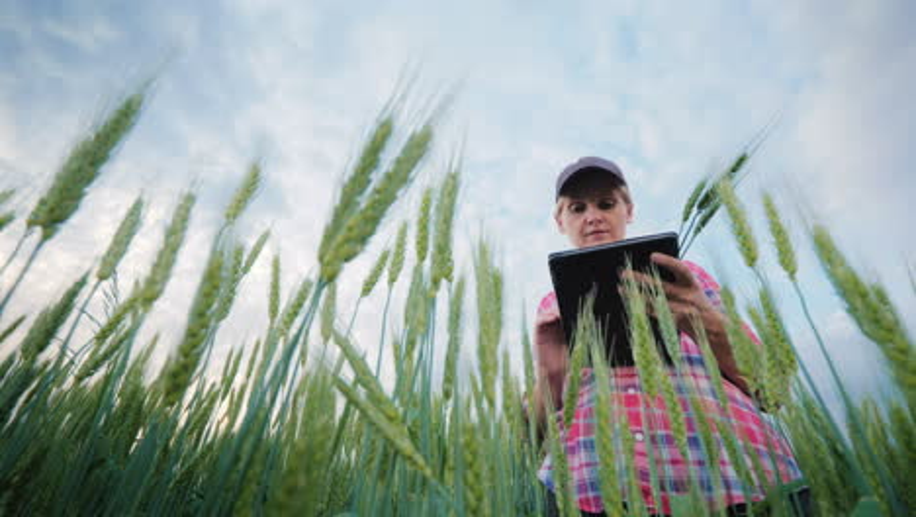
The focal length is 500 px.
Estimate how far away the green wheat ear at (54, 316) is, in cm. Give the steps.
Edge pixels: (84, 274), (25, 360)
Real size ≈ 9.6 cm
Apparent size = √((84 − 25)² + (360 − 274)²) = 104 px
Depth = focal length × real size ÷ apparent size = 500 × 9.6 ÷ 104 = 46.2 cm
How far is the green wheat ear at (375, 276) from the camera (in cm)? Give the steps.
Edge pixels: (389, 250), (361, 297)
Real size ≈ 7.9 cm
Apparent size = √((389 − 361)² + (297 − 250)²) = 55 px
Depth = focal length × real size ÷ apparent size = 500 × 7.9 ÷ 55 = 71.8 cm
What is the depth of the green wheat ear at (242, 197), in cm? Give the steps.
Edge pixels: (260, 167), (225, 223)
Real size ≈ 7.6 cm
Apparent size = √((260 − 225)² + (223 − 167)²) = 66 px
Depth = focal length × real size ÷ apparent size = 500 × 7.6 ÷ 66 = 57.6 cm
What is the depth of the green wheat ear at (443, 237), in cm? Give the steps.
Edge pixels: (447, 173), (438, 290)
Real size ≈ 11.7 cm
Apparent size = √((447 − 438)² + (290 − 173)²) = 117 px
Depth = focal length × real size ÷ apparent size = 500 × 11.7 ÷ 117 = 50.0 cm
